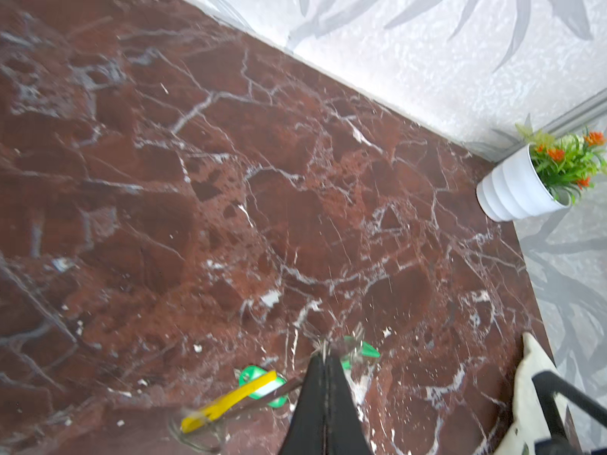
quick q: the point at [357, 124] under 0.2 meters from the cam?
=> No.
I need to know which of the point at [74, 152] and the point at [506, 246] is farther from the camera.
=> The point at [506, 246].
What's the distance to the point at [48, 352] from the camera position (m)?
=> 0.203 meters.
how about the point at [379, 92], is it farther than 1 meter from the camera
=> No.
